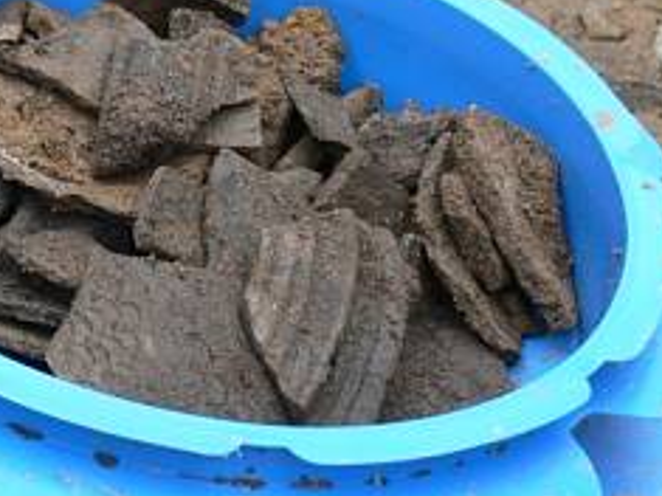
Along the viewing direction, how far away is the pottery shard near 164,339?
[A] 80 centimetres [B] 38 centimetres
A
